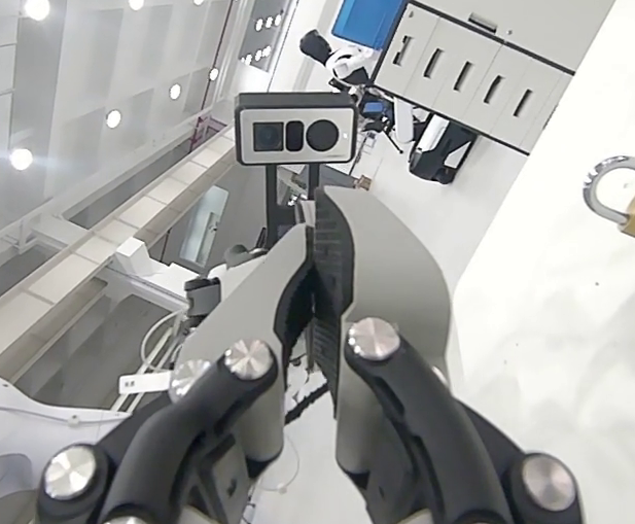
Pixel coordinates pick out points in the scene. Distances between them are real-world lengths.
[INFO] Euclidean the spot at pixel [480, 374]–the spot at pixel [280, 286]: 42.1 centimeters
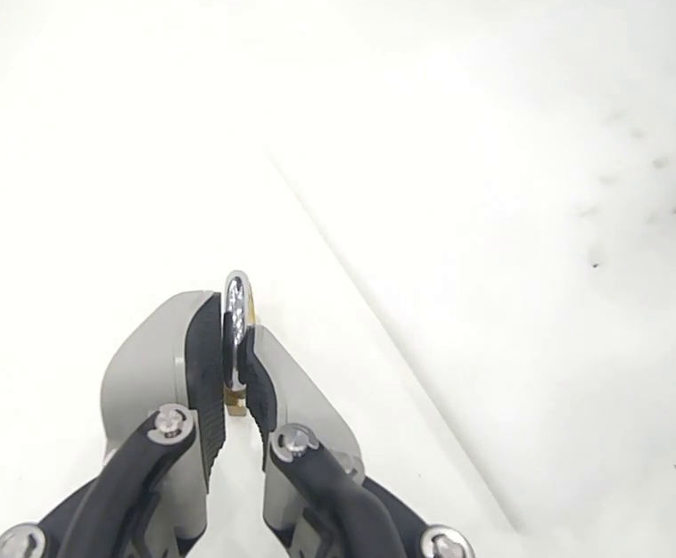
[INFO] Euclidean the spot at pixel [199, 334]–the spot at pixel [386, 263]: 11.1 centimeters
